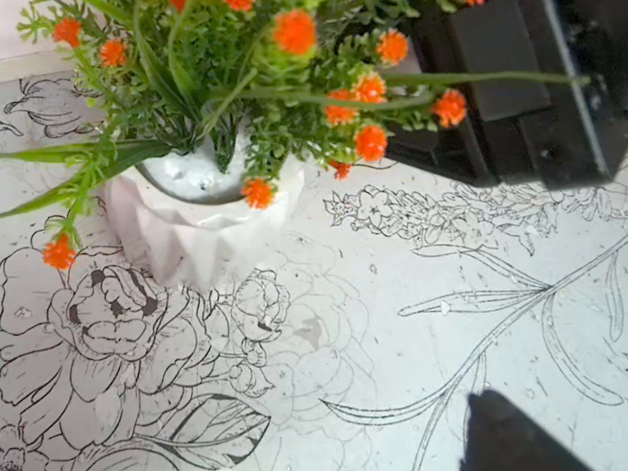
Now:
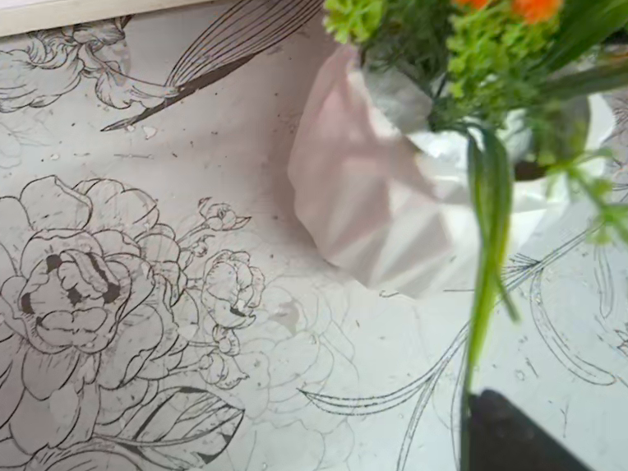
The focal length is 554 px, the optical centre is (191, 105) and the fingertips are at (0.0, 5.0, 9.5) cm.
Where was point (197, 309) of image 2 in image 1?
[228, 323]
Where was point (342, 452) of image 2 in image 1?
[360, 458]
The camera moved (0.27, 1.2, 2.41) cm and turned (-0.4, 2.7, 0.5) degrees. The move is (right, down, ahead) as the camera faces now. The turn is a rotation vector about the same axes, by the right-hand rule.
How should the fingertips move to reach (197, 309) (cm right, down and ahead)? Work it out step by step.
Match in image 1: (228, 323)
Lens distortion: small
Without the rotation = (228, 323) rotated by (0.4, -2.7, -0.5) degrees = (204, 318)
Disparity in y = 318 - 309 = 9 px, too small to triangulate
Estimated depth ≈ 24.0 cm
Right of the camera ≈ 0.3 cm
Down from the camera ≈ 8.3 cm
From the fingertips = (right, down, depth) - fingertips = (0.3, 8.3, 24.0) - (0.0, 5.0, 9.5) = (0.3, 3.3, 14.5) cm
Would the fingertips close on that exact spot? no
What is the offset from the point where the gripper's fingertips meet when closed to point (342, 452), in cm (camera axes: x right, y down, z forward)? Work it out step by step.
Match in image 1: (360, 458)
Lens distortion: small
Without the rotation = (360, 458) rotated by (0.4, -2.7, -0.5) degrees = (334, 447)
Disparity in x = 334 - 342 = -8 px, too small to triangulate
Estimated depth ≈ 21.7 cm
Right of the camera ≈ 5.9 cm
Down from the camera ≈ 12.8 cm
From the fingertips = (right, down, depth) - fingertips = (5.9, 12.8, 21.7) - (0.0, 5.0, 9.5) = (5.9, 7.8, 12.2) cm
Would the fingertips close on that exact spot? no
